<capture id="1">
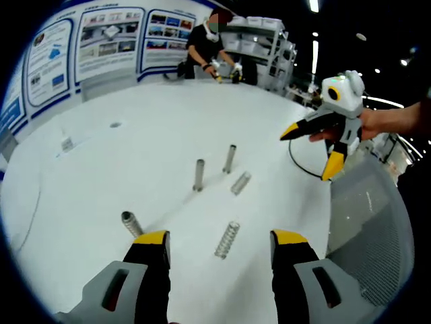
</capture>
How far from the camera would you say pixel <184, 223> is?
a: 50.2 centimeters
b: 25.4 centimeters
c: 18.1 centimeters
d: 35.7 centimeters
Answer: c: 18.1 centimeters
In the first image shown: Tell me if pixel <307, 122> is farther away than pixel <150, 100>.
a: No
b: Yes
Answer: a: No
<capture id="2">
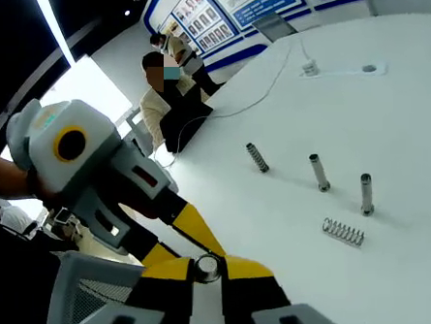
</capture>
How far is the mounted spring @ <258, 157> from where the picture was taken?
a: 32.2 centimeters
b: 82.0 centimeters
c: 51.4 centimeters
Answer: a: 32.2 centimeters
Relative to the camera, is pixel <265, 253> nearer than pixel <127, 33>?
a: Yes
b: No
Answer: a: Yes
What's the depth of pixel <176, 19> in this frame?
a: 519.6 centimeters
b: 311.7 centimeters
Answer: b: 311.7 centimeters
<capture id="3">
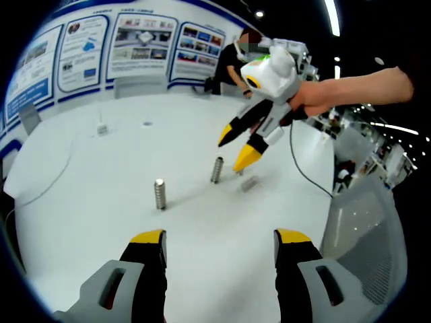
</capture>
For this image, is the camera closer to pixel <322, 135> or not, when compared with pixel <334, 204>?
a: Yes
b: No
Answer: b: No
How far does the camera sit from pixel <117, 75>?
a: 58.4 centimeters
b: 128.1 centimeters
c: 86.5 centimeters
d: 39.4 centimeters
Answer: b: 128.1 centimeters
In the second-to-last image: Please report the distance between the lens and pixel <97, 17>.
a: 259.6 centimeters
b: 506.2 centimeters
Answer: a: 259.6 centimeters
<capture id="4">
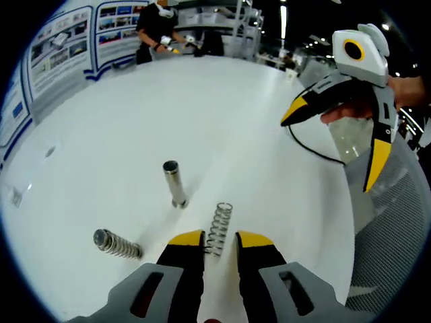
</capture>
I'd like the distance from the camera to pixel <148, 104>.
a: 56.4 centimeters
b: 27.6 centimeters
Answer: b: 27.6 centimeters
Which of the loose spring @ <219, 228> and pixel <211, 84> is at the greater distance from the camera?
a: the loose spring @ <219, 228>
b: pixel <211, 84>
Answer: b: pixel <211, 84>
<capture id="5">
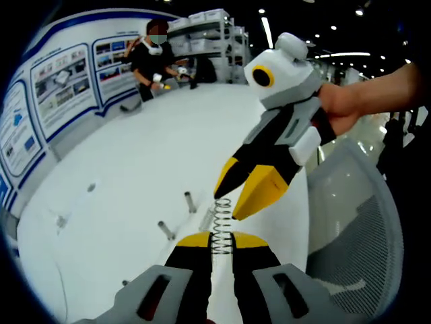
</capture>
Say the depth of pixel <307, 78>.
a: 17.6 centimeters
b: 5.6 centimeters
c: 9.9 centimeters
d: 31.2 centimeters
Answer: c: 9.9 centimeters
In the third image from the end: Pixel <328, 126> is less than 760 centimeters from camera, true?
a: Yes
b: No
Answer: a: Yes
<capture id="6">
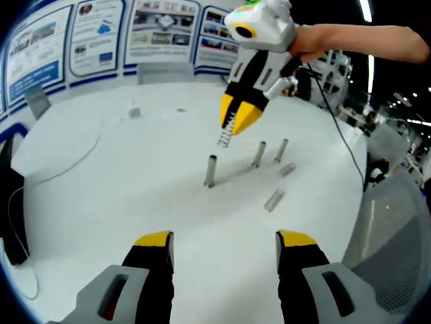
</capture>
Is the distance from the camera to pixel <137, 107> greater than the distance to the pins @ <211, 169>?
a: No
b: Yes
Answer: b: Yes
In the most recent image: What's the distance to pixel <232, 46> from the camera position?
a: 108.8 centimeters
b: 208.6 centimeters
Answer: b: 208.6 centimeters
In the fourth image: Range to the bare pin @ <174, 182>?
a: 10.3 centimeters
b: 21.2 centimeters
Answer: a: 10.3 centimeters
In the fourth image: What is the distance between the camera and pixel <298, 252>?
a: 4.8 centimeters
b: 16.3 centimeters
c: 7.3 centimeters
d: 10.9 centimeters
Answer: d: 10.9 centimeters
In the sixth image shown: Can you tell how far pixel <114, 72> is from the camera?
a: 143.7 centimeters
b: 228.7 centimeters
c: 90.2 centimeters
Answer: a: 143.7 centimeters
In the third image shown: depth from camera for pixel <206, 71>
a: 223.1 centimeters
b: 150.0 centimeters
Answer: a: 223.1 centimeters
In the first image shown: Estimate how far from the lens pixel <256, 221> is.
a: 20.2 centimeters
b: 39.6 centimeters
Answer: a: 20.2 centimeters
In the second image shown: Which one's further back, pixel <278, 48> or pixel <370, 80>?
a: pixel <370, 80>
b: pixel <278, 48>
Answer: b: pixel <278, 48>
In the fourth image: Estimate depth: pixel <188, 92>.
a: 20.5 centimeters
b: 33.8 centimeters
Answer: b: 33.8 centimeters
